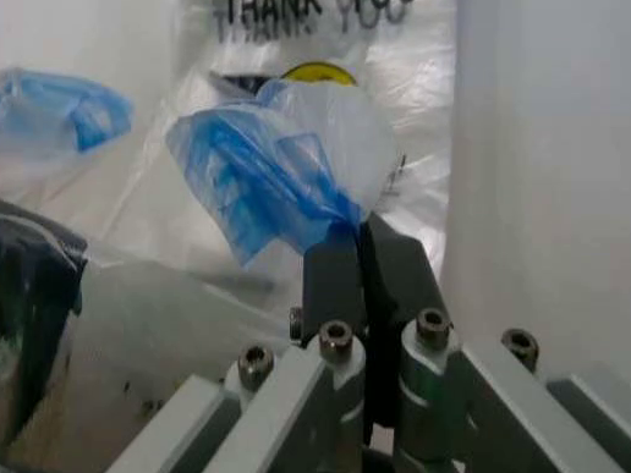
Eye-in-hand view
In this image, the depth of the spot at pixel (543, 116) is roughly 39.1 cm.
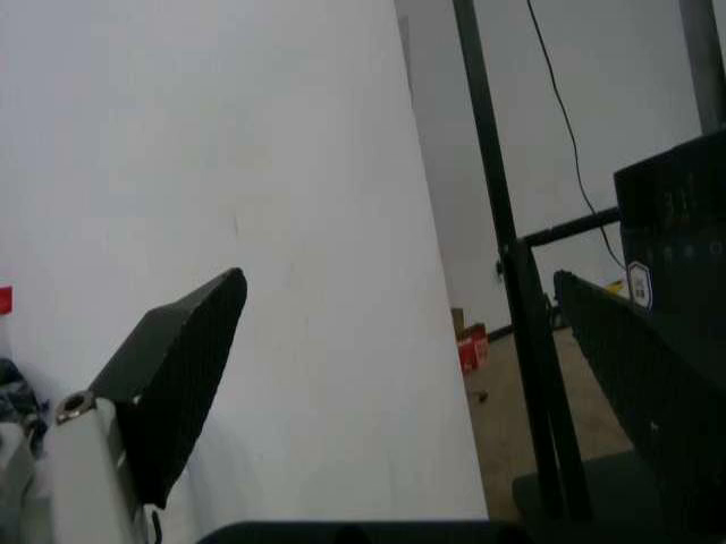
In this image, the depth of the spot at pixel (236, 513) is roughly 41.5 cm.
